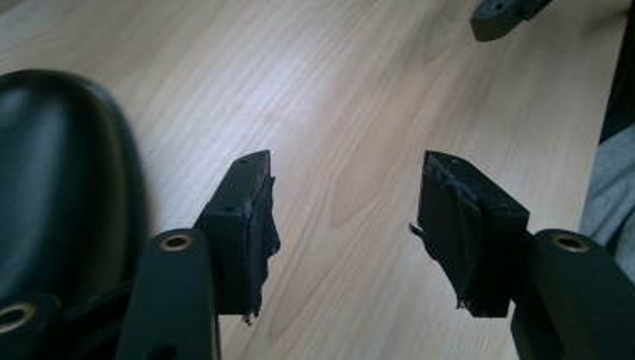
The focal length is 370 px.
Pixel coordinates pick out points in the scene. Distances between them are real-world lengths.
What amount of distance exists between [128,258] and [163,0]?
148mm

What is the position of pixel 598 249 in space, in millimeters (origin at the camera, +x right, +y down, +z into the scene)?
(53, 13, 69)

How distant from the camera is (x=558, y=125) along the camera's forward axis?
9.55 inches

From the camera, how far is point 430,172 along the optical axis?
3.90 inches

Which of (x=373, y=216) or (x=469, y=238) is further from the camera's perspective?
(x=373, y=216)

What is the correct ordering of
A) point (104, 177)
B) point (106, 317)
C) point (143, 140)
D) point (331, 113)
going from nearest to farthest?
point (106, 317) → point (104, 177) → point (143, 140) → point (331, 113)

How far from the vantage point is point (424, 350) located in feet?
0.564

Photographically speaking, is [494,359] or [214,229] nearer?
[214,229]

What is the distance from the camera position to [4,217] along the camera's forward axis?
5.34 inches

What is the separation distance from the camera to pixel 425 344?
0.173m

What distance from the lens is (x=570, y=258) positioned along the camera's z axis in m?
0.066

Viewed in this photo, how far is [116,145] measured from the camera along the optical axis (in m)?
0.165

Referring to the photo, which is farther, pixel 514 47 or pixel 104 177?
pixel 514 47

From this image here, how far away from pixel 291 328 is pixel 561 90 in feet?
0.793

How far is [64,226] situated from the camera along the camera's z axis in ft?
0.432

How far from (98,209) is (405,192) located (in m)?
0.146

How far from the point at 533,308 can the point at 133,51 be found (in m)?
0.207

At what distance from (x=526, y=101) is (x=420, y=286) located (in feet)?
0.492

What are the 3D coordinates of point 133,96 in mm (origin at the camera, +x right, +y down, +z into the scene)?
(-94, -42, 182)

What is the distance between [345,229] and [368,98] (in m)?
0.081

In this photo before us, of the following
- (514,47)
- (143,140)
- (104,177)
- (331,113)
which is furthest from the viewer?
(514,47)

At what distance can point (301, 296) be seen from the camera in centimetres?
16.7

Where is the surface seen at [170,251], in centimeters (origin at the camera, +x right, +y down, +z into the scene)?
(-2.8, 1.3, 6.8)
